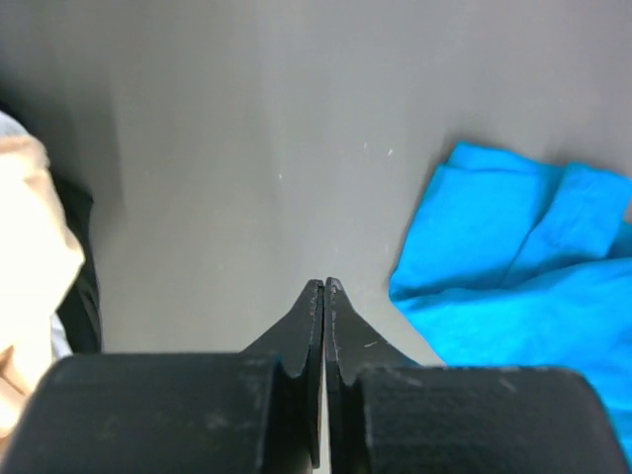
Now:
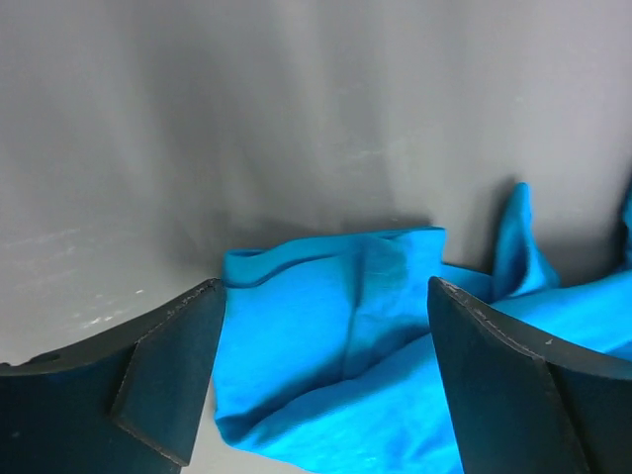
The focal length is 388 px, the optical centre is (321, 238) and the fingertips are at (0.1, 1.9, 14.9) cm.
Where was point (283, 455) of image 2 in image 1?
[423, 329]
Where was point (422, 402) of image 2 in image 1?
[552, 319]
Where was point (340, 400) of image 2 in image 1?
[487, 296]
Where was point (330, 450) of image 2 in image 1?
[461, 342]
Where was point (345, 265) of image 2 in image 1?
[540, 186]
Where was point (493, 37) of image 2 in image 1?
out of view
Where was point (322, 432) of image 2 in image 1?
[461, 321]
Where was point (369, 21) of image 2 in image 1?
out of view
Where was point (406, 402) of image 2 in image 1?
[539, 315]
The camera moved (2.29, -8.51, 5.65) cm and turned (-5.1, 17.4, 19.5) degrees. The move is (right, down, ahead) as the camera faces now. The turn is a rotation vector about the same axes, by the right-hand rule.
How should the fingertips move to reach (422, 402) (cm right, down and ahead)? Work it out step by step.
In image 1: (552, 319)
Lens distortion: small
Without the rotation = (552, 319) rotated by (5.1, -17.4, -19.5) degrees = (420, 224)
Parallax in y = 224 - 402 = -178 px
Pixels from centre = 224 - 238 = -14 px
Depth = (focal length * move down - pixels from centre * move ahead) / parallax = (388 * (-8.51) - (-14) * 5.65) / (-178) = (-3301.88 - (-79.1)) / (-178) = -3222.78 / (-178) = 18.1 cm
Right of the camera = (x - centre x) * depth / focal length = (422 - 321) * 18.1 / 388 = 4.7 cm
Down from the camera = (y - centre y) * depth / focal length = (402 - 238) * 18.1 / 388 = 7.7 cm
Offset = (right, down, depth) - fingertips = (4.7, 7.7, 18.1) - (0.1, 1.9, 14.9) = (4.6, 5.8, 3.2) cm
Is that point where the fingertips would close? no
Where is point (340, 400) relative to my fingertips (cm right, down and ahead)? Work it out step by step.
In image 1: (487, 296)
Lens distortion: small
Without the rotation = (487, 296) rotated by (5.1, -17.4, -19.5) degrees = (365, 223)
Parallax in y = 223 - 400 = -177 px
Pixels from centre = 223 - 238 = -15 px
Depth = (focal length * move down - pixels from centre * move ahead) / parallax = (388 * (-8.51) - (-15) * 5.65) / (-177) = (-3301.88 - (-84.75)) / (-177) = -3217.13 / (-177) = 18.2 cm
Right of the camera = (x - centre x) * depth / focal length = (340 - 321) * 18.2 / 388 = 0.9 cm
Down from the camera = (y - centre y) * depth / focal length = (400 - 238) * 18.2 / 388 = 7.6 cm
Offset = (right, down, depth) - fingertips = (0.9, 7.6, 18.2) - (0.1, 1.9, 14.9) = (0.8, 5.7, 3.3) cm
Is that point where the fingertips would close? no
